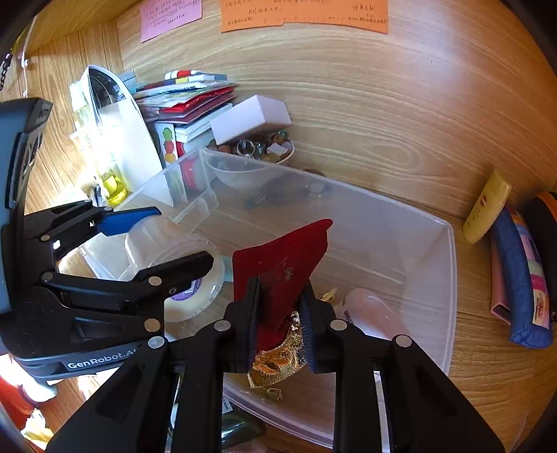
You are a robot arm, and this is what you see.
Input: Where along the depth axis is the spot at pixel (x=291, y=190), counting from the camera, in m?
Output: approx. 0.191 m
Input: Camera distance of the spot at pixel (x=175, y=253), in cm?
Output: approx. 12.3 cm
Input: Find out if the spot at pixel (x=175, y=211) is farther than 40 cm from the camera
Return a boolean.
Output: false
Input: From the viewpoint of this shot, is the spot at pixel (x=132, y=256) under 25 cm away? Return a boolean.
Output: true
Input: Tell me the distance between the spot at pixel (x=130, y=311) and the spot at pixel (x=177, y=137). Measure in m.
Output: approx. 0.202 m
